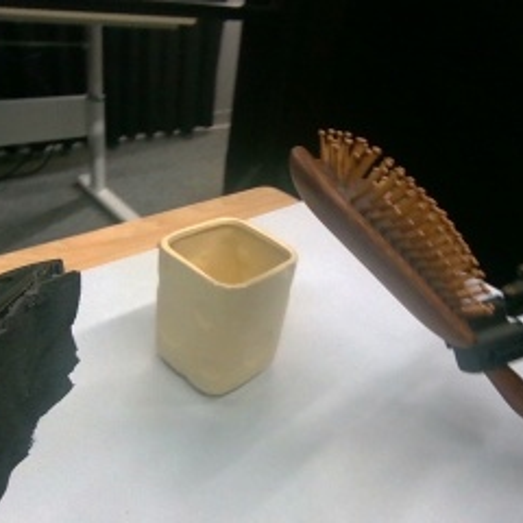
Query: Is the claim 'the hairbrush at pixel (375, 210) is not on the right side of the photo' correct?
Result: no
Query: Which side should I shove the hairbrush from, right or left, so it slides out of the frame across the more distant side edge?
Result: right
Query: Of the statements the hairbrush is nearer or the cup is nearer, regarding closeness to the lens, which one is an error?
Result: the cup is nearer
